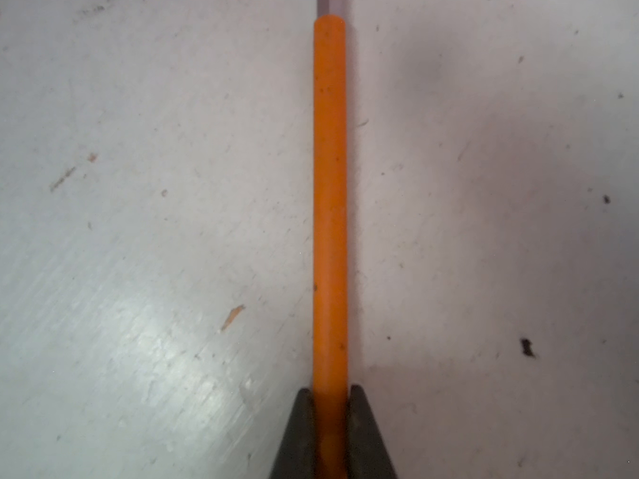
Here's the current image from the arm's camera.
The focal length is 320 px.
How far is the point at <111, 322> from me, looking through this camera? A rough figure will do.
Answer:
approx. 4 inches
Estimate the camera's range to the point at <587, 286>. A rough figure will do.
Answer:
approx. 4 inches
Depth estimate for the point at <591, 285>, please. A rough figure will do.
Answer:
approx. 4 inches
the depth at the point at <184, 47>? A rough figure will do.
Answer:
approx. 4 inches
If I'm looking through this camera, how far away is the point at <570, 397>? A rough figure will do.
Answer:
approx. 4 inches
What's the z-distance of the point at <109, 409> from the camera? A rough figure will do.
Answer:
approx. 4 inches
